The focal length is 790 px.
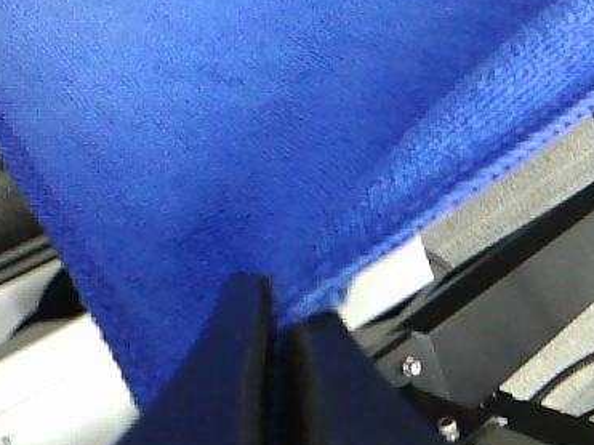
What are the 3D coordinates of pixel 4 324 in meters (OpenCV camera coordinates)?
(-0.269, 0.092, 0.736)

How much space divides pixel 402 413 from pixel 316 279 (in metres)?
0.031

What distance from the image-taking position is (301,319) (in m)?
0.103

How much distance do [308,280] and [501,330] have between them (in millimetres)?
386

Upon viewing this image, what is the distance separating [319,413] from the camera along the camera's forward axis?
83mm

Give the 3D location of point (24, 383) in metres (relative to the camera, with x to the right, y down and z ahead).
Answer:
(-0.182, 0.107, 0.544)

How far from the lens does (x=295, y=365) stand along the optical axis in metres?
0.094

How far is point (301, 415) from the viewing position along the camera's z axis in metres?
0.085

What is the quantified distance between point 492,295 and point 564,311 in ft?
0.241

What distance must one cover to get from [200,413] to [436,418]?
0.320 meters

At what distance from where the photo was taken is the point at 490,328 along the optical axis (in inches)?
18.40

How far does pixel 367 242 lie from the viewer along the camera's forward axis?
0.367ft

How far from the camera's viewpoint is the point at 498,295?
0.471 meters

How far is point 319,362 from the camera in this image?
0.093m

